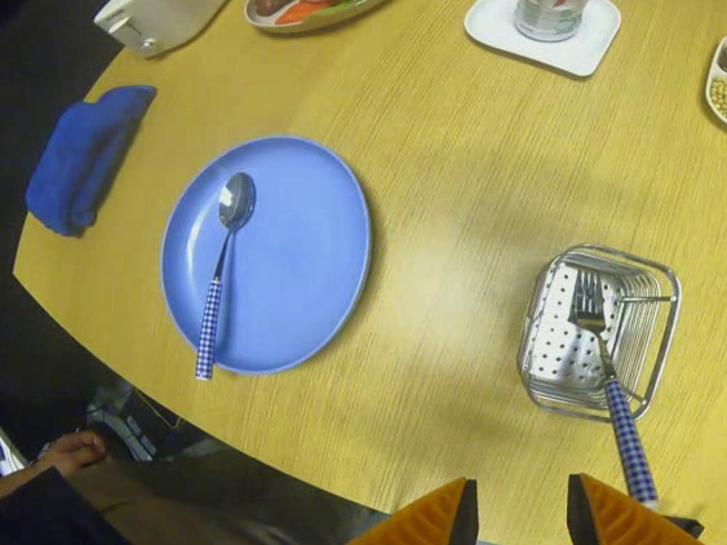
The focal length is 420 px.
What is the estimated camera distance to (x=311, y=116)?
1.250ft

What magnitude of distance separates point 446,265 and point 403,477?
0.657 ft

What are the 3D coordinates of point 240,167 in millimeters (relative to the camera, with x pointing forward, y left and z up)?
(371, 120, 109)

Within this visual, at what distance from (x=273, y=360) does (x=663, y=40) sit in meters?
0.504

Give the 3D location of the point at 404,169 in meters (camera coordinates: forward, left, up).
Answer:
(0.344, -0.029, 0.097)

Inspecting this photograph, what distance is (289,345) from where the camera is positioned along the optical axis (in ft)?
1.105

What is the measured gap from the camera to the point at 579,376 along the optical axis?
0.275 meters

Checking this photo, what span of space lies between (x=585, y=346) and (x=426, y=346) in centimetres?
12.2

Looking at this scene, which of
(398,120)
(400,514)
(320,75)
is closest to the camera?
(400,514)

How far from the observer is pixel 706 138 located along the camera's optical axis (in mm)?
268

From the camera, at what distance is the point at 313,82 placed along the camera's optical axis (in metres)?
0.390

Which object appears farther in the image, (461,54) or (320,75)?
(320,75)

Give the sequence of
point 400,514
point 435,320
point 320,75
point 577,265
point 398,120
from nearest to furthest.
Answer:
point 400,514 < point 577,265 < point 435,320 < point 398,120 < point 320,75

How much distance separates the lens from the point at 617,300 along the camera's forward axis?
27.3cm

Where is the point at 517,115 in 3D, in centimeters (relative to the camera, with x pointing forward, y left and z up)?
(32.3, -11.8, 15.7)

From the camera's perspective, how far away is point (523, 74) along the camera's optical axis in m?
0.328

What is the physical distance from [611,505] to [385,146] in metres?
0.335

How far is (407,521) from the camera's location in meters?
0.106

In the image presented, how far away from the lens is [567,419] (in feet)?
0.917

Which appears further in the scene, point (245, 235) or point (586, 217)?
point (245, 235)

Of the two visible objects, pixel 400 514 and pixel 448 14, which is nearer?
pixel 400 514

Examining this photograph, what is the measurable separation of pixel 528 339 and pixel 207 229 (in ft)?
0.989

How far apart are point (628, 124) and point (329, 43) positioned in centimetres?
31.8
